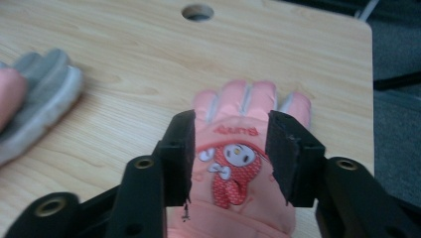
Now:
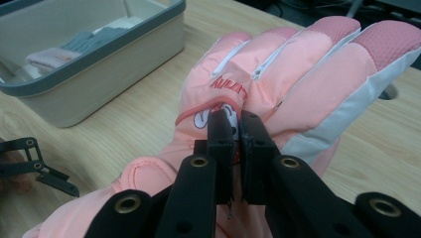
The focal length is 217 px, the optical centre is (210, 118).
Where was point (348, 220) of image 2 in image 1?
on the gripper
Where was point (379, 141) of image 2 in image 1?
[183, 57]
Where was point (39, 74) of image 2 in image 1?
out of view
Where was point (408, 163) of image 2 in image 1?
[205, 70]
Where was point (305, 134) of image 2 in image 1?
out of view
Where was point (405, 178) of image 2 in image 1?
[197, 85]
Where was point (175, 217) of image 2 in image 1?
on the gripper
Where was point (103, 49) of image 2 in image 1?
out of view
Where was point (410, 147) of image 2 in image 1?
[211, 57]
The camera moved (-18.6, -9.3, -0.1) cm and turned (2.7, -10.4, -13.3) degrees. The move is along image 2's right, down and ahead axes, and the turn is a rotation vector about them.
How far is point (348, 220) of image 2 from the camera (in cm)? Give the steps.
In image 1: it moves with the camera, so can't triangulate
Depth by eye: about 4.7 cm
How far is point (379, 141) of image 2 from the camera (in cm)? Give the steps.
In image 1: (183, 57)
Lens distortion: small
Corrected for the turn = (183, 57) rotated by (-2.7, 10.4, 13.3) degrees = (236, 68)
Parallax in x = 236 - 379 = -143 px
Pixels from centre = 236 - 210 = 26 px
Depth = (focal length * move right - pixels from centre * move ahead) / parallax = (217 * (-18.6) - 26 * (-0.1)) / (-143) = (-4036.2 - (-2.6)) / (-143) = -4033.6 / (-143) = 28.2 cm
